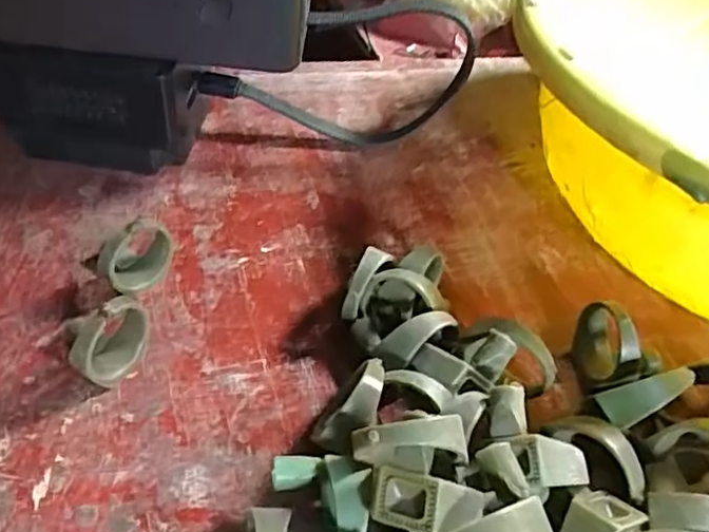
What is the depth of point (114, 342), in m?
0.180
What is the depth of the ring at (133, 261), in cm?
21.6
